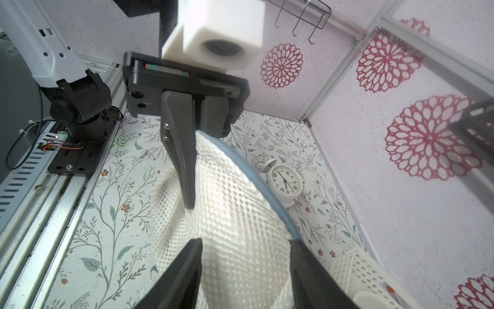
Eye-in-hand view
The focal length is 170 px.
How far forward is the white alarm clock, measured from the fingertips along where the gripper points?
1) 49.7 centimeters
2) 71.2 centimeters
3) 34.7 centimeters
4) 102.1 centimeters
3) 34.7 centimeters

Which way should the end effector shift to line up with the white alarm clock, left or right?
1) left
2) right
2) right

